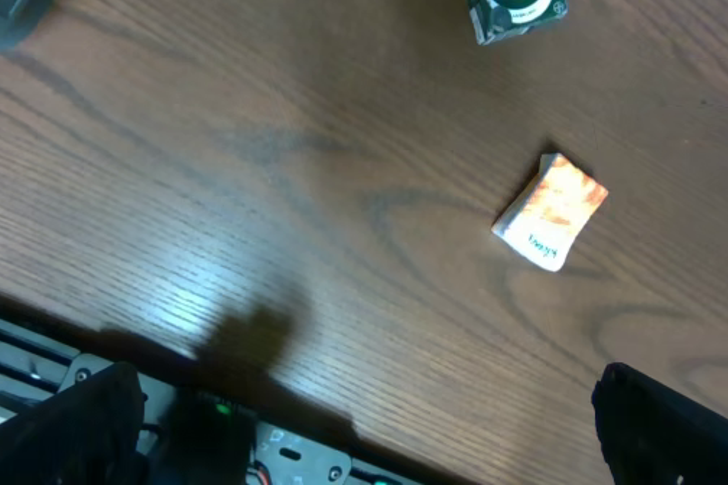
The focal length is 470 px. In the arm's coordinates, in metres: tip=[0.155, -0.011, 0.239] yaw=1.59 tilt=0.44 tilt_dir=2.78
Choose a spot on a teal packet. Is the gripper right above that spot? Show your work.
Teal packet: pixel (516, 0)
Where the gripper would land: (303, 253)
Error right in the picture ~ 0.143 m
Error up in the picture ~ 0.179 m
Picture right, in the arm's axes = (cos(yaw), sin(yaw)) = (cos(1.59), sin(1.59)) = (-0.019, 1.000)
Picture up, in the arm's axes = (-sin(yaw), cos(yaw)) = (-1.000, -0.019)
Move = error right * picture right + error up * picture up = 0.143 * (-0.019, 1.000) + 0.179 * (-1.000, -0.019) = (-0.182, 0.140) m
Target = tip + move = (0.155, -0.011) + (-0.182, 0.140) = (-0.027, 0.129) m
Length of the move = sqrt((-0.182)**2 + 0.140**2) = 0.230 m
Lined up (within 0.02 m)? 0.230 >= 0.02, so no
